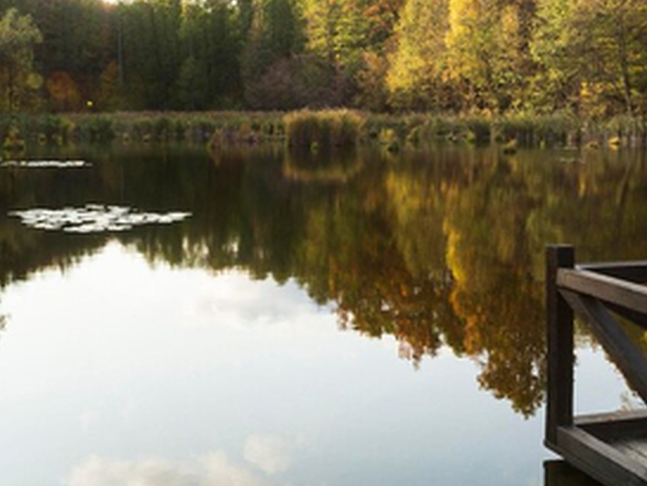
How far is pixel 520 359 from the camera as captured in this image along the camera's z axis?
24.3 ft

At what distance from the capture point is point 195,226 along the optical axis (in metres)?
15.9

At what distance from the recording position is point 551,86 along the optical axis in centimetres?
4907

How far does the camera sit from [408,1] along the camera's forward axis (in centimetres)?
5998

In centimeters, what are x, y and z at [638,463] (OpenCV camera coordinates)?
(161, 112, 440)

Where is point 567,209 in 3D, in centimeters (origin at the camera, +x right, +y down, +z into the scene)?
(499, -69, 1757)

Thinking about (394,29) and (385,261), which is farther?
(394,29)

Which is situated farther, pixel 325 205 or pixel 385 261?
pixel 325 205

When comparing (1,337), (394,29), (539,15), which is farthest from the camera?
(394,29)

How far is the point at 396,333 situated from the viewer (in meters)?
8.40

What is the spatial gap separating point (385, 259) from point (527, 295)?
2.96m

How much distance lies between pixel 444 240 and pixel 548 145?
103ft

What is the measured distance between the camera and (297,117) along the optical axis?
147 feet

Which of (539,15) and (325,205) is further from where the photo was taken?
(539,15)

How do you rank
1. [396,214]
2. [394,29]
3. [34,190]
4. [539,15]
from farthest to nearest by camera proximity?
[394,29] → [539,15] → [34,190] → [396,214]

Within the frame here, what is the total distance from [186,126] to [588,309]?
165 ft

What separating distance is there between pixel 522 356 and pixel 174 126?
47400 millimetres

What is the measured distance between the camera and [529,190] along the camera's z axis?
70.3ft

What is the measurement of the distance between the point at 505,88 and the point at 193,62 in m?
33.0

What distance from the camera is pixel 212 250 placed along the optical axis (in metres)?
13.4

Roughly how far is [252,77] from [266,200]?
53.4 metres

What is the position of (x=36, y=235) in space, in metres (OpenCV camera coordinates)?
(-4.95, -0.13, 14.45)

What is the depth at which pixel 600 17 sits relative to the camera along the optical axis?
44.8 meters
